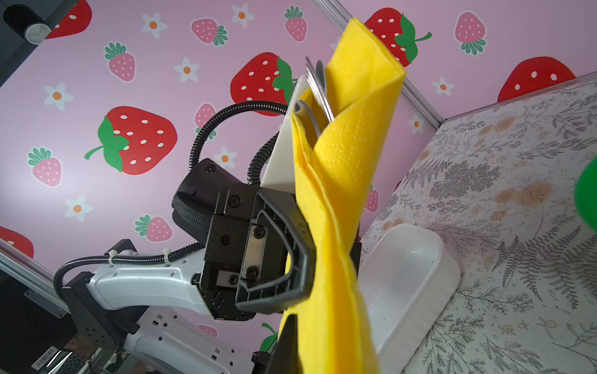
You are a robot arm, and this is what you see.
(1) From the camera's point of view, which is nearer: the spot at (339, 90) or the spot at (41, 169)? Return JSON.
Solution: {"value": "spot at (339, 90)"}
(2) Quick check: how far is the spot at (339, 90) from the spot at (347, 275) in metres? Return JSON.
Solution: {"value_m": 0.078}
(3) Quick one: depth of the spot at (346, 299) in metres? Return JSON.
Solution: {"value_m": 0.064}
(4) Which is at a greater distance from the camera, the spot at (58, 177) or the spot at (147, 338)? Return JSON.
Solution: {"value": "spot at (58, 177)"}
